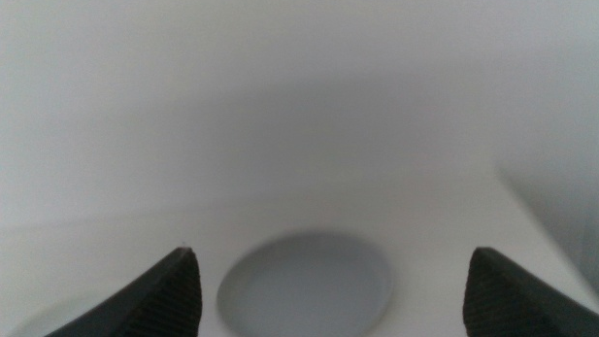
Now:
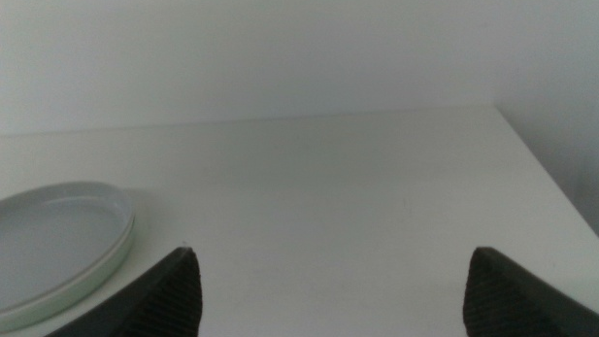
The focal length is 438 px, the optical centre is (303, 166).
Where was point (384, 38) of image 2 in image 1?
[383, 118]
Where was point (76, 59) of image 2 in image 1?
[94, 155]
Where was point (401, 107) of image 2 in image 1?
[405, 178]
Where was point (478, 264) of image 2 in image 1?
on the gripper
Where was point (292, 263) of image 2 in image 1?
out of view
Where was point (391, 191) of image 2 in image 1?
[402, 277]
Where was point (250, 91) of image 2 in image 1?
[260, 173]
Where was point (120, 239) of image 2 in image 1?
out of view
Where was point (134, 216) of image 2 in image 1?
hidden
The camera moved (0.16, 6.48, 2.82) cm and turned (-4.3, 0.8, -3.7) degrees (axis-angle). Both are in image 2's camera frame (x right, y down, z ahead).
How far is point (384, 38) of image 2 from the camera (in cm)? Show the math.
Match in image 1: (383, 118)
Lens distortion: small
Corrected for the turn = (383, 118) rotated by (4.3, -0.8, 3.7) degrees = (382, 90)
Disparity in y = 90 − 38 = 52 px
Pixels from centre = 90 − 166 = -76 px
Depth = (focal length × move down − pixels from centre × move ahead) ÷ disparity = (438 × 6.48 − (-76) × 2.82) ÷ 52 = (2838.24 − (-214.32)) ÷ 52 = 3052.56 ÷ 52 = 58.7 cm
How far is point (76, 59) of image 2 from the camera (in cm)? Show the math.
Match in image 1: (94, 155)
Lens distortion: small
Corrected for the turn = (94, 155) rotated by (4.3, -0.8, 3.7) degrees = (87, 108)
Disparity in y = 108 − 59 = 49 px
Pixels from centre = 108 − 166 = -58 px
Depth = (focal length × move down − pixels from centre × move ahead) ÷ disparity = (438 × 6.48 − (-58) × 2.82) ÷ 49 = (2838.24 − (-163.56)) ÷ 49 = 3001.8 ÷ 49 = 61.3 cm
